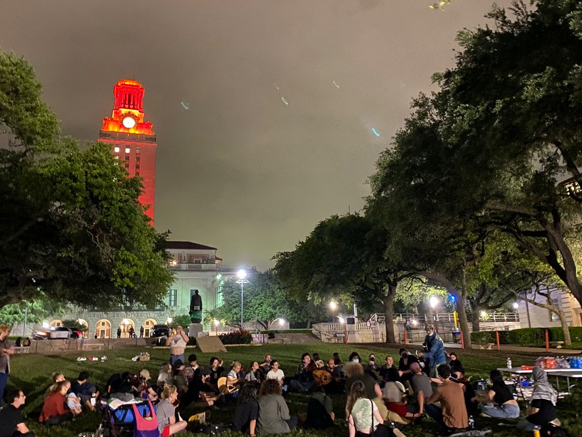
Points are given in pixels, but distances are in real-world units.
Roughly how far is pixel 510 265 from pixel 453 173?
22.5 metres

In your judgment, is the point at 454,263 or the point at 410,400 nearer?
the point at 410,400

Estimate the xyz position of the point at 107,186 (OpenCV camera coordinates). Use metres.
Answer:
(-9.43, -1.67, 27.66)

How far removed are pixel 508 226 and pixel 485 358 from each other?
22.9 feet

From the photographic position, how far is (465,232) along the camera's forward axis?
83.3 feet

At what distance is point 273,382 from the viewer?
425 inches

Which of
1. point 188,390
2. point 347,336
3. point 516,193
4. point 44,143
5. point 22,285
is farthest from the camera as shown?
point 347,336

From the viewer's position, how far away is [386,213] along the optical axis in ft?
79.0

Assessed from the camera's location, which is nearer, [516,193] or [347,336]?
[516,193]

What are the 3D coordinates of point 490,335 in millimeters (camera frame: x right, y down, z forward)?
(17033, 9921, 45302)

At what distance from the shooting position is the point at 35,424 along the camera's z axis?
11990 mm

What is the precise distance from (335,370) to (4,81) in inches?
771

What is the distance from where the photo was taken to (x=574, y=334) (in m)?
41.2

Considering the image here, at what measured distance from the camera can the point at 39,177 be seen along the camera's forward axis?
2617cm

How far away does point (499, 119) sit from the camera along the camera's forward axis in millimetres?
17097

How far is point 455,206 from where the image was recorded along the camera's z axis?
20.0 metres

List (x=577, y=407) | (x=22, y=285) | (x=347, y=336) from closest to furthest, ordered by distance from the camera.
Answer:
(x=577, y=407) < (x=22, y=285) < (x=347, y=336)

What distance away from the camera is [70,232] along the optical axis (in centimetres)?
2757

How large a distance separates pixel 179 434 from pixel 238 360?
16.0 m

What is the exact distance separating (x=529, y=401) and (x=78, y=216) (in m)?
22.6

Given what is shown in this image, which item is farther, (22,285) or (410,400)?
(22,285)

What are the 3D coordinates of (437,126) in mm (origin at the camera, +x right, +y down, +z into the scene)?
(5850, -3678, 21001)

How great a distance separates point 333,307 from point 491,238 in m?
38.6
